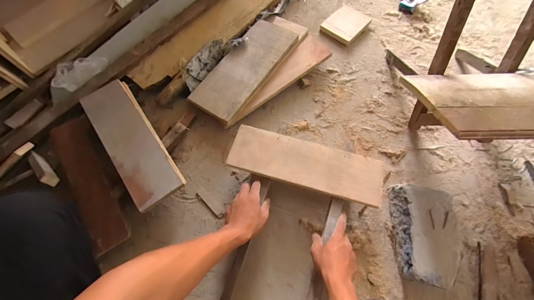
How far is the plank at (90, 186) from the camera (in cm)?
61.7
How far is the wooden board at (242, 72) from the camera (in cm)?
73.2
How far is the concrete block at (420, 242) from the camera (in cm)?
57.3
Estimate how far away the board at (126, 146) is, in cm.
62.5
